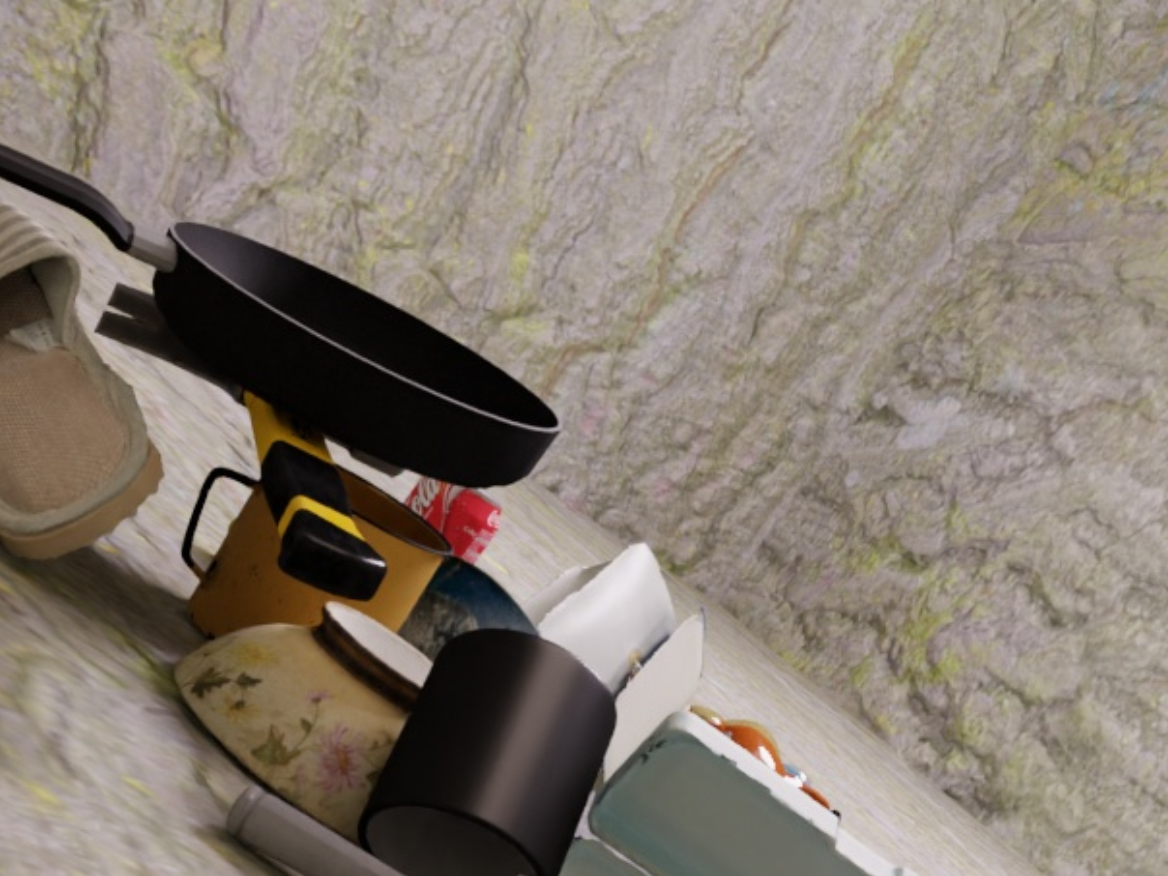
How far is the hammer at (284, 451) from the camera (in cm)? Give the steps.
Opposite edges: (122, 284), (366, 600)
Actual span parallel to the image plane ≈ 17.3 cm
Span in the image = √((366 − 122)² + (600 − 284)²) = 399 px
Focal length ≈ 1770 px
Depth = focal length × actual span ÷ span in the image = 1770 × 17.3 ÷ 399 = 76.7 cm
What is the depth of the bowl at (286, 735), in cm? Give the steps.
Opposite edges: (173, 667), (372, 790)
Actual span parallel to the image plane ≈ 10.1 cm
Span in the image = √((372 − 173)² + (790 − 667)²) = 234 px
Depth = focal length × actual span ÷ span in the image = 1770 × 10.1 ÷ 234 = 76.4 cm
